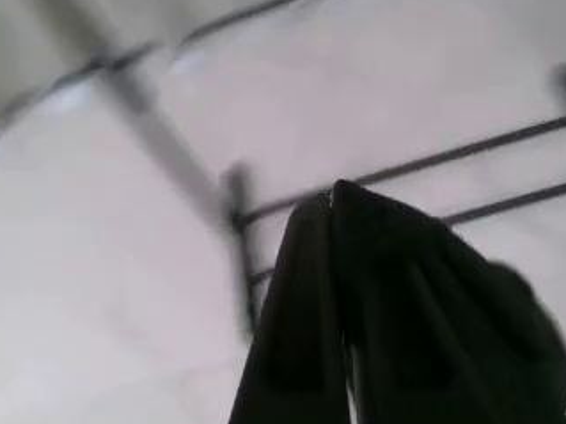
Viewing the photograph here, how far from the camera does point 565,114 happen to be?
115.4cm

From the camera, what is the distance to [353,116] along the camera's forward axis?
130.2 cm

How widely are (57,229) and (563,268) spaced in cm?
110.0

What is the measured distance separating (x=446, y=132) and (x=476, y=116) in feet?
0.235

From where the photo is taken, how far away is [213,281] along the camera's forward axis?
1.191 metres

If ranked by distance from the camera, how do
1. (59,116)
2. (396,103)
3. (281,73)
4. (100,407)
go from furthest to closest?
(59,116) → (281,73) → (396,103) → (100,407)

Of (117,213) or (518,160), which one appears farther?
(117,213)

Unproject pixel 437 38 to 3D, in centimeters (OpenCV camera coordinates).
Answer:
(36.0, -40.4, 134.9)

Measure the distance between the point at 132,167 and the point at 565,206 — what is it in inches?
37.83

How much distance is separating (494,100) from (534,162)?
0.177 m

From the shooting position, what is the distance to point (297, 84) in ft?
4.594

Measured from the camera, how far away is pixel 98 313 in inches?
48.48

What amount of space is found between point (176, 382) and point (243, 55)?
83.8cm

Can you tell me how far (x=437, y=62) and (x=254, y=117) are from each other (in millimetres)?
438

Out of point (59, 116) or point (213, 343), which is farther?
point (59, 116)

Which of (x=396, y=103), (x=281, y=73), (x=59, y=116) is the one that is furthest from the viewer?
(x=59, y=116)

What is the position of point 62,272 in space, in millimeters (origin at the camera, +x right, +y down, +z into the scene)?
(-500, 138, 1313)

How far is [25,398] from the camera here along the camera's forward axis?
1176 millimetres

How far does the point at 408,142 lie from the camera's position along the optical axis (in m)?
1.225

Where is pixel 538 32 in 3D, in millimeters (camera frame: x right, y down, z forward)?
(566, -396, 1277)

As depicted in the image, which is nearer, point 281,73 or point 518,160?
point 518,160

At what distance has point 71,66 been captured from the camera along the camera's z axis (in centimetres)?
160.8

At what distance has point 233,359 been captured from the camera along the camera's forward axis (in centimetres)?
109.1
